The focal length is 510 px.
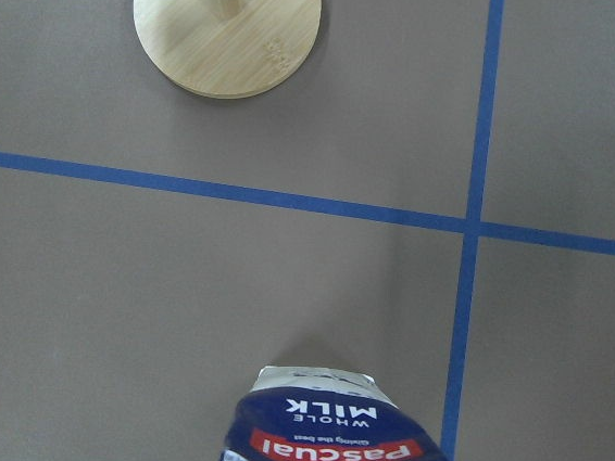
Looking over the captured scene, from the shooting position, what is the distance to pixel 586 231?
35.0 cm

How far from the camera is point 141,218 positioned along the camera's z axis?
1.122 ft

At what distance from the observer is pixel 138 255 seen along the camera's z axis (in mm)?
340

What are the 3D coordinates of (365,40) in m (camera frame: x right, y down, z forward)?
(0.041, -0.134, 0.356)

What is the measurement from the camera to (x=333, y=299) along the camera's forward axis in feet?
1.120

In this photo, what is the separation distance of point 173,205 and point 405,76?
18.5 centimetres

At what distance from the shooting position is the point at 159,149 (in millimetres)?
346

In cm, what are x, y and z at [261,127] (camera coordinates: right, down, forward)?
(-3.2, -7.2, 34.9)

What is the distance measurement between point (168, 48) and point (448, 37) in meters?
0.195

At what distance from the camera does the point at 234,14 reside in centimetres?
34.0

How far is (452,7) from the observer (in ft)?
1.179

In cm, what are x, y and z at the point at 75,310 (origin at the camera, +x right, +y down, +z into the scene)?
(-15.5, 5.4, 33.6)

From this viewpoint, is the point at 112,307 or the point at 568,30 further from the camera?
the point at 568,30

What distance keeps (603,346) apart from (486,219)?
11.6 cm

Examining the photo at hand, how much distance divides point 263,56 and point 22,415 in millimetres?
288

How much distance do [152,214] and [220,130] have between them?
74mm

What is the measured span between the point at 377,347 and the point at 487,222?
113 mm

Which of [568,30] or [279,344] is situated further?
[568,30]

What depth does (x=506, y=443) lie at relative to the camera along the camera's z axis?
338mm

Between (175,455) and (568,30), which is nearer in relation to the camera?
(175,455)

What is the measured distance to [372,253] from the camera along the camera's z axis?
1.130ft
